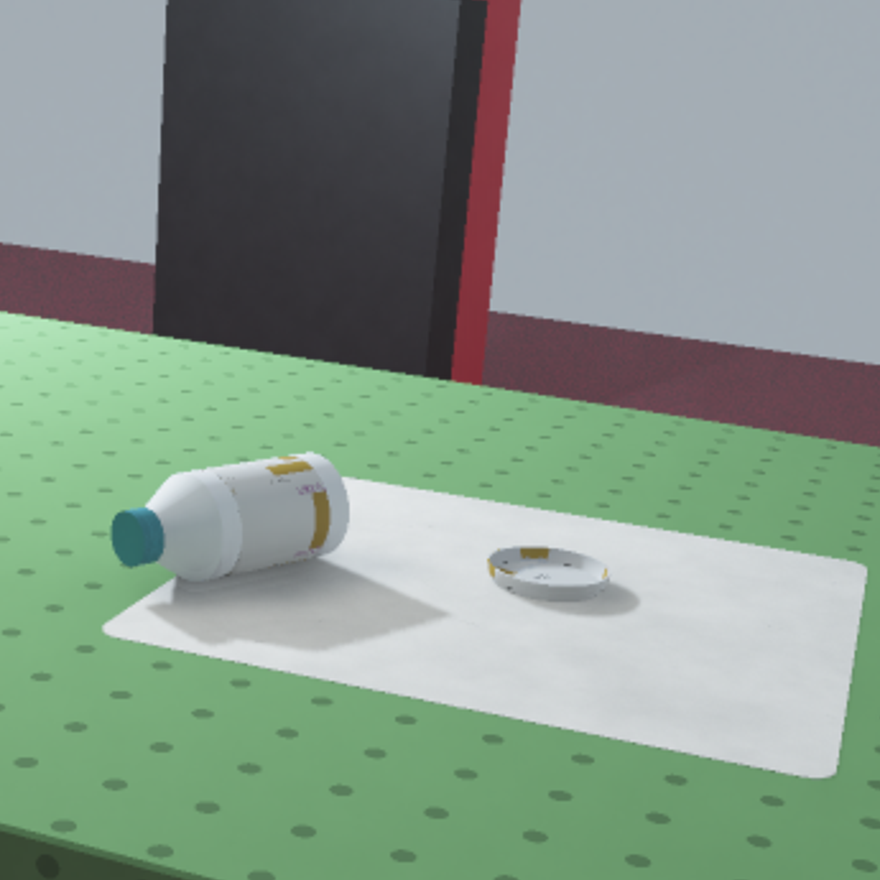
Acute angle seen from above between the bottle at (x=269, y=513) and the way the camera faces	43 degrees
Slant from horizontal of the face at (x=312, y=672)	1 degree
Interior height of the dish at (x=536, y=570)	8 mm
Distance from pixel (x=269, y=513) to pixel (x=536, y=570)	169 mm
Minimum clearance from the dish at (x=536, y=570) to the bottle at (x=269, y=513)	81 mm
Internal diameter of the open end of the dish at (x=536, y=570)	68 mm
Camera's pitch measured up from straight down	76 degrees
